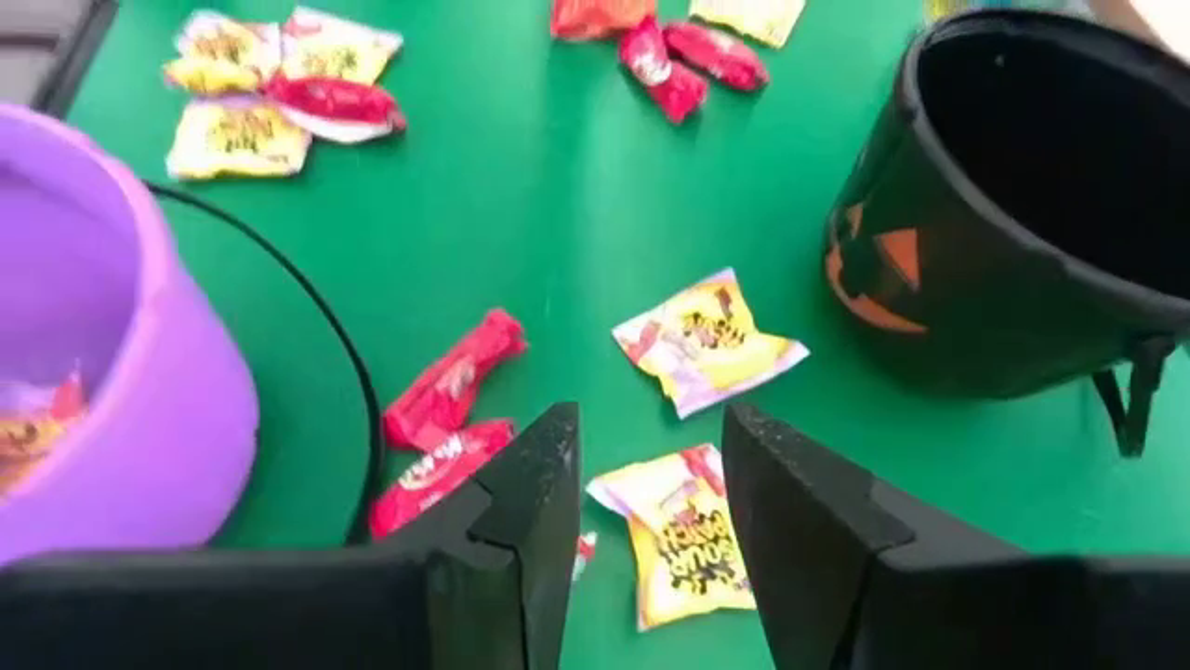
If a scanner moves across this frame right to left, which of the yellow packet at (237,138) or the red packet at (428,412) gets scanned earlier?

The red packet.

Using column numbers that increase to the right, is the column of the yellow packet at (237,138) the bigger number compared with the red candy at (436,475)?

No.

If the hand sits mid-frame, which side of it, left or right, has less room to spare because of the black bucket at (1010,224)?

Right.

